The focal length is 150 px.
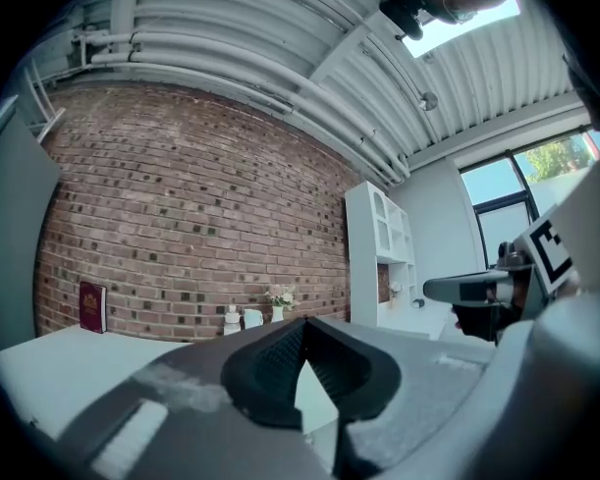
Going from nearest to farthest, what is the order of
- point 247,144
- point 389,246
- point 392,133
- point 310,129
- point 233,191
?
1. point 233,191
2. point 247,144
3. point 389,246
4. point 310,129
5. point 392,133

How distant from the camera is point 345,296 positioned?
45.39 inches

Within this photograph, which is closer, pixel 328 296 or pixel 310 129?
pixel 328 296

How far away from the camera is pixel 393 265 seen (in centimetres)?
144.5

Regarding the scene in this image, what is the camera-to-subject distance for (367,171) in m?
1.852

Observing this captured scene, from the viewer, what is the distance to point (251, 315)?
0.639 meters

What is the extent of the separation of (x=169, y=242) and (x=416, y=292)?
2.351 meters

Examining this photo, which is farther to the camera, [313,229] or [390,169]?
[390,169]

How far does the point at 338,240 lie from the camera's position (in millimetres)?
1241

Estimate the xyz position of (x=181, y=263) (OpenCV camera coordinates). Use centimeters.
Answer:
(-58.8, 11.6, 61.5)

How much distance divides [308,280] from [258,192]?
68.0cm

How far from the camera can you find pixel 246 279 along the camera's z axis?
2.565 feet

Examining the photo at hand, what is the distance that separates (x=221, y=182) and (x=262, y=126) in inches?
27.23

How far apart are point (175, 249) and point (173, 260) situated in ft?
0.179

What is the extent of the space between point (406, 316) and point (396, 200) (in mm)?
1650

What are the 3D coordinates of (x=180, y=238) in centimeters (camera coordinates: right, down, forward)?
(-60.7, -1.1, 63.3)

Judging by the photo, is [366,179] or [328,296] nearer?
[328,296]

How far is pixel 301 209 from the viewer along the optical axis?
109.6cm

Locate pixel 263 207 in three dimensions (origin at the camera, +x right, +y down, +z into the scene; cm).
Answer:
(-23.4, -20.9, 92.8)

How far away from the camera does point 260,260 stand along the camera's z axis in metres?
0.849

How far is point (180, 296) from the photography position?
57.8cm

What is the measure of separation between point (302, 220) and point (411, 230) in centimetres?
162.8

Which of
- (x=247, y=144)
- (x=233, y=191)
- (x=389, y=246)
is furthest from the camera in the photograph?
(x=389, y=246)
